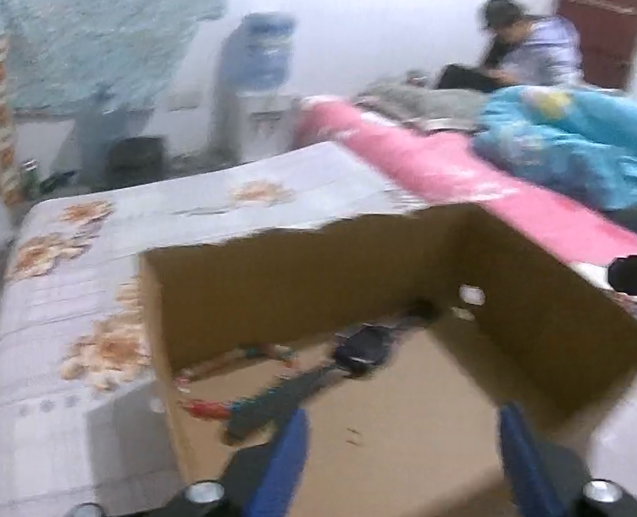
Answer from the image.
Would you say the brown door located at 606,5 sits under 5 m away from the camera? (Y/N) -> Y
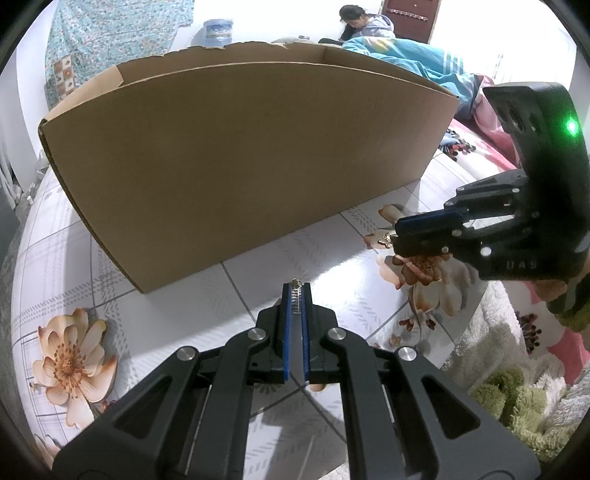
Would you say the open cardboard box located at 236,159 sits under 0.04 m away from the camera? (Y/N) -> N
